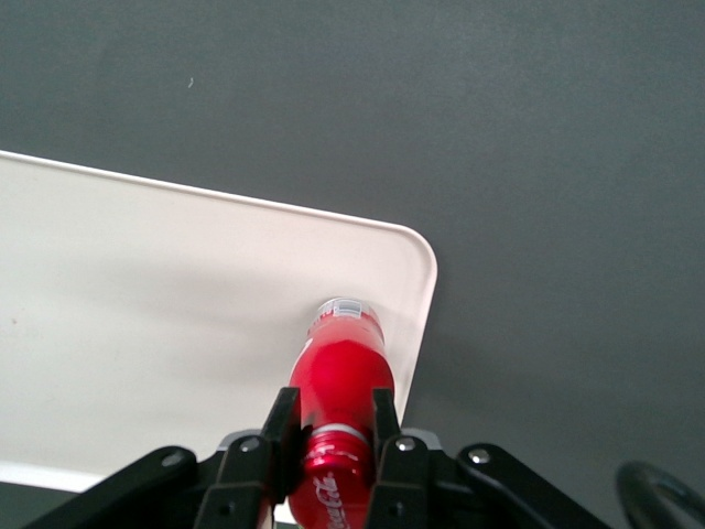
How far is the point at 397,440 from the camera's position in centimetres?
10.9

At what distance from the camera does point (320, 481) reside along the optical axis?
0.126 m

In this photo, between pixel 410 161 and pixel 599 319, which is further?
pixel 599 319

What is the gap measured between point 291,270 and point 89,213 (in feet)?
0.475

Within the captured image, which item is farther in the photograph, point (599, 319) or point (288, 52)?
point (599, 319)

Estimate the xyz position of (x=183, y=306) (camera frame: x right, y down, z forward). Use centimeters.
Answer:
(-12.7, 3.0, 30.9)

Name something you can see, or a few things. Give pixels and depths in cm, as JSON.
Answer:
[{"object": "tray", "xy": [165, 298], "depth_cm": 30.7}, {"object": "coke bottle", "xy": [344, 369], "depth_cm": 17.4}]

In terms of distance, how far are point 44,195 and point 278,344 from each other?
0.626 ft

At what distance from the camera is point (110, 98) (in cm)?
27.6

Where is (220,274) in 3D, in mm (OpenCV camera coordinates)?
(-98, 7, 304)

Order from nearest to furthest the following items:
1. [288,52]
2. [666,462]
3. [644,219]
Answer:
[288,52] < [644,219] < [666,462]

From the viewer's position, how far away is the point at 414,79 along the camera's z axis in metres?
0.277

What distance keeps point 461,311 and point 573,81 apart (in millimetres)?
174

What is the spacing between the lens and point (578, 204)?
0.298 metres

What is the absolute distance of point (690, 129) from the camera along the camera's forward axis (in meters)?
0.288

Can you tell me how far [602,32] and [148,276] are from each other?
13.71 inches

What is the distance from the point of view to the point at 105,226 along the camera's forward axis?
0.966ft

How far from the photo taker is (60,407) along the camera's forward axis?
32.5 centimetres
